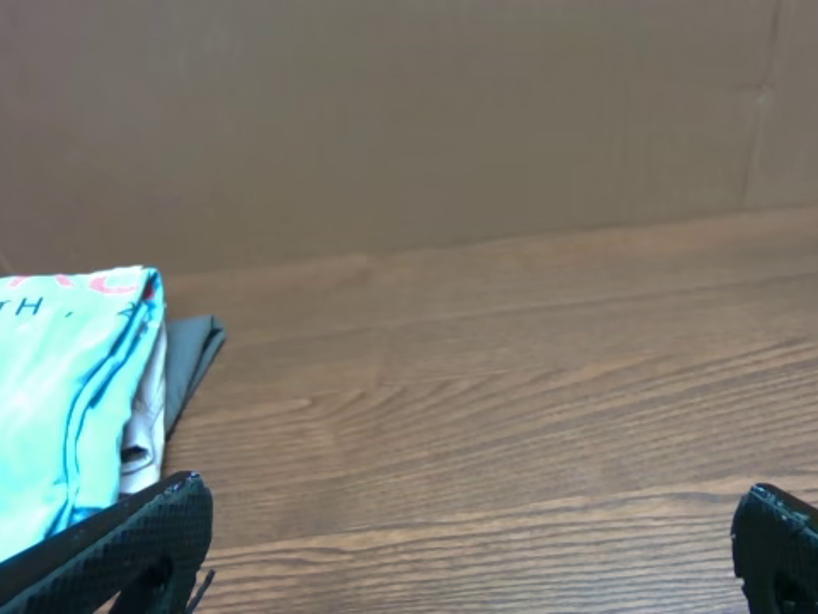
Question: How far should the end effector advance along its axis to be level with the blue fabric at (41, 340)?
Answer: About 0.214 meters, forward only.

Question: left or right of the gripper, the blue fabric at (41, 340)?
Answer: Confirmed: left.

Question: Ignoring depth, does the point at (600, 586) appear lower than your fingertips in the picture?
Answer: Yes.

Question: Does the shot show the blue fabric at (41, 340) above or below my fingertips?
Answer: In the shot, the blue fabric at (41, 340) is above the fingertips.

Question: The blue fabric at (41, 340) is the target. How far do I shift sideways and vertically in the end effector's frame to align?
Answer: Move the gripper 0.260 meters to the left and 0.088 meters down.

